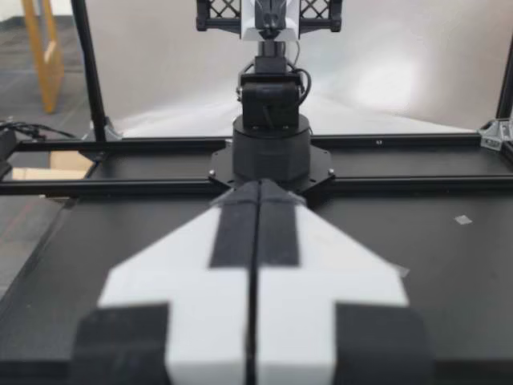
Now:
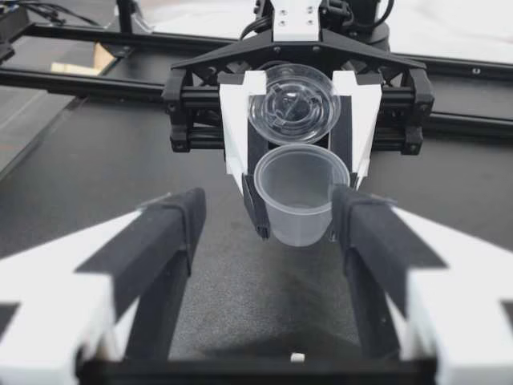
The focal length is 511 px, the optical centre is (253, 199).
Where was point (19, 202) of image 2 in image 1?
[49, 283]
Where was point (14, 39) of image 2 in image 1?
[8, 156]
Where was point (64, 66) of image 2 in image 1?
[55, 174]
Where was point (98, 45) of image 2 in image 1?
[77, 153]
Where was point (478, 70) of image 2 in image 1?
[380, 142]
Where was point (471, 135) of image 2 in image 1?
[380, 192]
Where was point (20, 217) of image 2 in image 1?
[53, 294]
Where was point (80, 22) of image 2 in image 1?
[60, 136]
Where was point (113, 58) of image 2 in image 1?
[93, 163]
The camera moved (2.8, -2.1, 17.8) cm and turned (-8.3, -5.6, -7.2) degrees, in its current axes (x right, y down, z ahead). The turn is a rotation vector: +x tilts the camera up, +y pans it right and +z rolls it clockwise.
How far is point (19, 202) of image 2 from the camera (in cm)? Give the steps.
Same point in image 1: (49, 283)
Lens distortion: small
Without the rotation = (49, 283) rotated by (8.3, 5.6, 7.2) degrees = (103, 185)
Shift in x = 103 − 19 = 84 px
Pixels from centre = 103 − 253 = -150 px
Depth = (focal length × move right − pixels from centre × move ahead) ÷ shift = (511 × 2.8 − (-150) × 17.8) ÷ 84 = (1430.8 − (-2670)) ÷ 84 = 4100.8 ÷ 84 = 48.8 cm
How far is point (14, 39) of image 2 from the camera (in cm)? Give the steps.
Same point in image 1: (8, 156)
Lens distortion: small
Without the rotation = (8, 156) rotated by (8.3, 5.6, 7.2) degrees = (73, 56)
Shift in x = 73 − 14 = 59 px
Pixels from centre = 73 − 253 = -180 px
Depth = (focal length × move right − pixels from centre × move ahead) ÷ shift = (511 × 2.8 − (-180) × 17.8) ÷ 59 = (1430.8 − (-3204)) ÷ 59 = 4634.8 ÷ 59 = 78.6 cm
